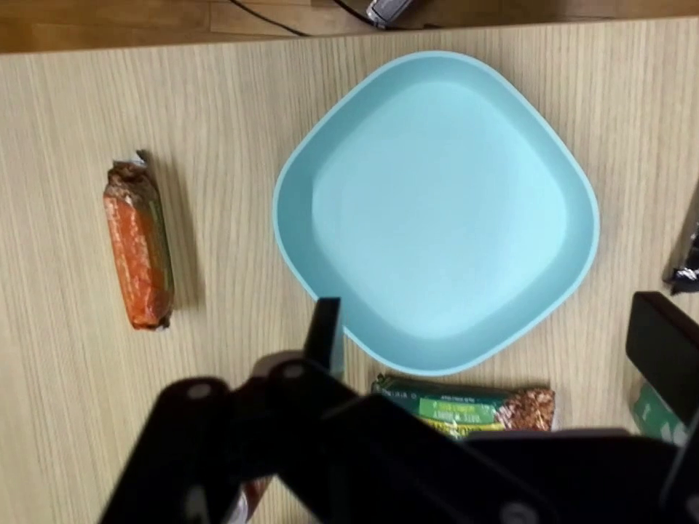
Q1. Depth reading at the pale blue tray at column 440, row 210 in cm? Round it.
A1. 36

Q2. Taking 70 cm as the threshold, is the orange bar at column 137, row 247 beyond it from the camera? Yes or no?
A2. no

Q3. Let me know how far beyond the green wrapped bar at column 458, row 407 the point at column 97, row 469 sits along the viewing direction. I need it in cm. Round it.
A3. 12

